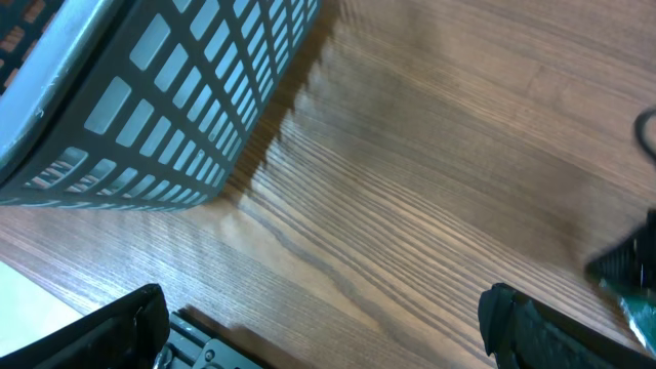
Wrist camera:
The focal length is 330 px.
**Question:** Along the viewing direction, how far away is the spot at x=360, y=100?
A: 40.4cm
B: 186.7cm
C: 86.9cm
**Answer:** A

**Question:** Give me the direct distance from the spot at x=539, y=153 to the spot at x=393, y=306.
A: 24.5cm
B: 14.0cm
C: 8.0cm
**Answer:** A

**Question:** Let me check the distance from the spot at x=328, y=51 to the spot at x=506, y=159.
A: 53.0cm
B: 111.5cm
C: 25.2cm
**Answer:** C

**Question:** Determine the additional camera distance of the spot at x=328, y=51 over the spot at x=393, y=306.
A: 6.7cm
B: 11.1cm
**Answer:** A

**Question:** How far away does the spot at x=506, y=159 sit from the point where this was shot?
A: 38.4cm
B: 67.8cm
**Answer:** A

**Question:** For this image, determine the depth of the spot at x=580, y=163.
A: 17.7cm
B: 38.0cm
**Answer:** B

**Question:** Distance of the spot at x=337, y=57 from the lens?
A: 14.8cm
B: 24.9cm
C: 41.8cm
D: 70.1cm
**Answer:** C

